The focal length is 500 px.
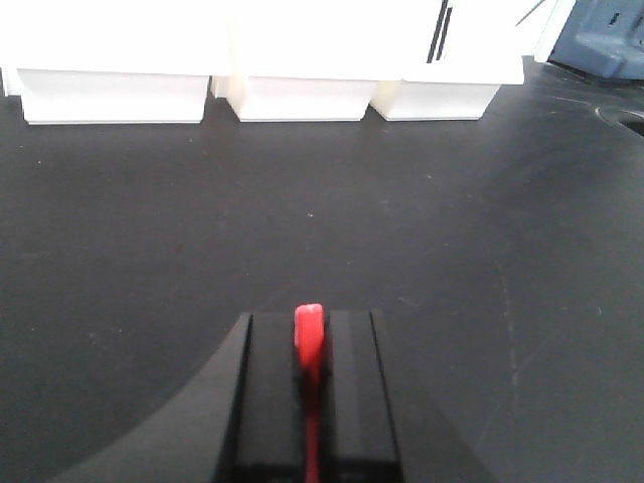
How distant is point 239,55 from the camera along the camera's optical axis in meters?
0.40

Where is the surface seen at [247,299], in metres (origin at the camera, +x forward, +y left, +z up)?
(0.280, 0.034, -0.044)

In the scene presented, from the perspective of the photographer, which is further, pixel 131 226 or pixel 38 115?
pixel 38 115

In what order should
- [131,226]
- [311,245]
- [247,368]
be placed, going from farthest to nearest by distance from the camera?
[311,245] > [131,226] > [247,368]

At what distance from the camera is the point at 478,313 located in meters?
0.31

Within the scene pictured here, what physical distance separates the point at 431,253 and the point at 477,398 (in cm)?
11.5

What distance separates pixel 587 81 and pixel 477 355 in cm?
70.0

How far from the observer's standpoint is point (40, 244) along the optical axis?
280mm

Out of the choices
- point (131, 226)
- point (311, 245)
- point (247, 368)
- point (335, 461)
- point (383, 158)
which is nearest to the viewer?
point (335, 461)

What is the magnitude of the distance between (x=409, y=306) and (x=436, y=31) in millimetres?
319

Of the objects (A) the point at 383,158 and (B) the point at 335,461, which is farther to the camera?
(A) the point at 383,158

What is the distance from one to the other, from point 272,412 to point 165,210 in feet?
0.85

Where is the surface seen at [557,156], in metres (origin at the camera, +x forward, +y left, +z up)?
(0.538, -0.268, 0.069)

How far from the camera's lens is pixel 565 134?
597 mm

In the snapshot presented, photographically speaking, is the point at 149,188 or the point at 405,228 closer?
the point at 149,188

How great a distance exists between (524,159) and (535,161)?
12mm

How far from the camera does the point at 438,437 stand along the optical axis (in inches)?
3.03

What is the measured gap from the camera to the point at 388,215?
14.86 inches

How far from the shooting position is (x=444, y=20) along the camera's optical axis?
1.639ft

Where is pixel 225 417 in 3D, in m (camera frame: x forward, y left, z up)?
(0.077, 0.013, -0.030)

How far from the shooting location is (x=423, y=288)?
0.32 m

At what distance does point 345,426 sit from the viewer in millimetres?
81

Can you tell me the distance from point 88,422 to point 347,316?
0.496ft
